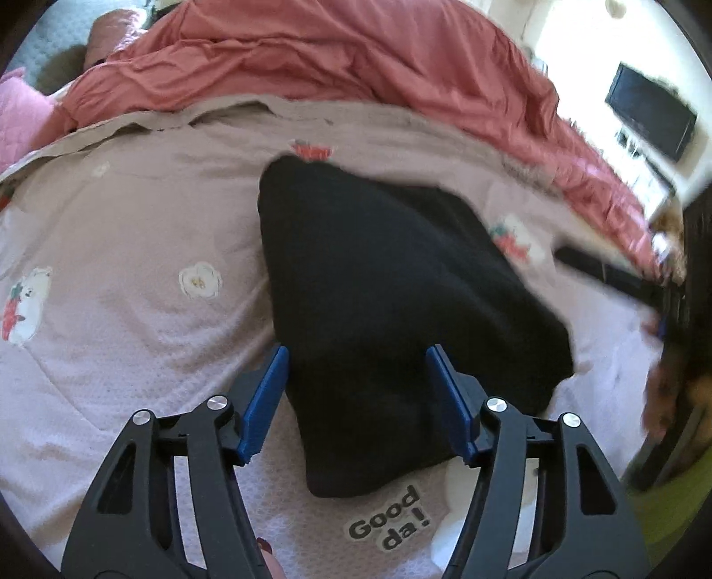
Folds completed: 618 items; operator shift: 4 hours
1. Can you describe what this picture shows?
A folded black cloth item lies on a bed with a patterned pinkish sheet, with an open two-jawed gripper in front of it and another gripper held by a hand at the right.
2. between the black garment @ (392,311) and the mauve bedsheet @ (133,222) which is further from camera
The mauve bedsheet
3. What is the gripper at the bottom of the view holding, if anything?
It does not appear to be holding anything, as its jaws are open near the black cloth.
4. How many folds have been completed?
618 items
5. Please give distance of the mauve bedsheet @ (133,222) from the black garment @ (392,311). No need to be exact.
251 millimeters
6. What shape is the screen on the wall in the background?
The screen is rectangular.
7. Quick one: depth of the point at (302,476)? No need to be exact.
116 millimeters
